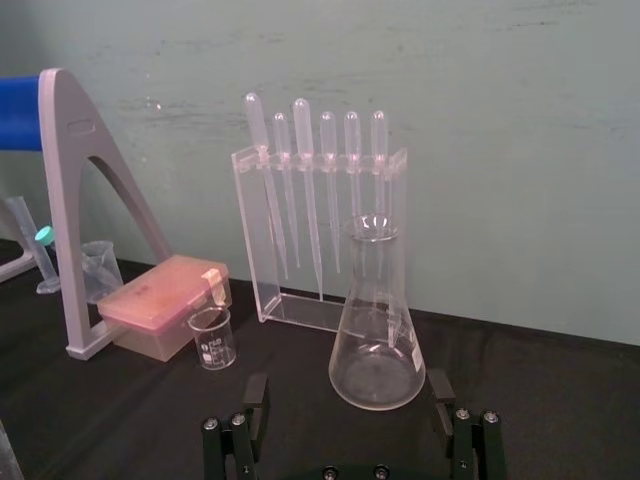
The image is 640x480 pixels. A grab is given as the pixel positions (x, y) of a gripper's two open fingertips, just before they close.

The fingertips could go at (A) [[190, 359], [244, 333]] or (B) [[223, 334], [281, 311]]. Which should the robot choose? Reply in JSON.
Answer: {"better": "A", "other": "blocked"}

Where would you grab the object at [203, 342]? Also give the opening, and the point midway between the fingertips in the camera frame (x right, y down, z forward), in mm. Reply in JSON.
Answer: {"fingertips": [[184, 351], [245, 332]], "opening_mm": 61, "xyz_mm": [-108, 95, 390]}

